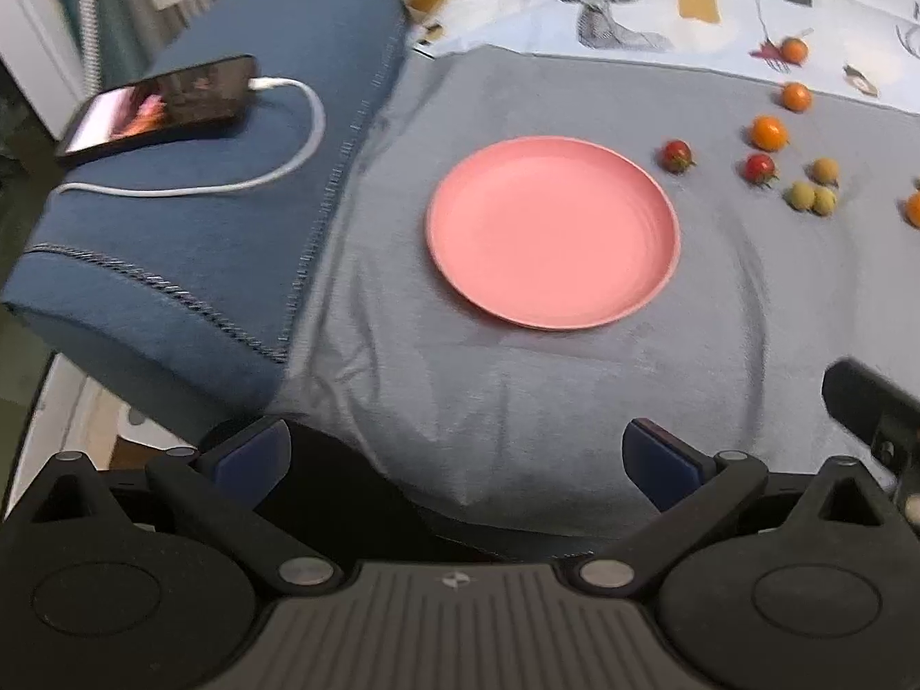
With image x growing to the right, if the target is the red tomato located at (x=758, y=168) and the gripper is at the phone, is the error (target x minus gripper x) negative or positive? positive
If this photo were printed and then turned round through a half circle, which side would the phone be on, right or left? right
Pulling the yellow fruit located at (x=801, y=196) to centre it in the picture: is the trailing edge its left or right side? right
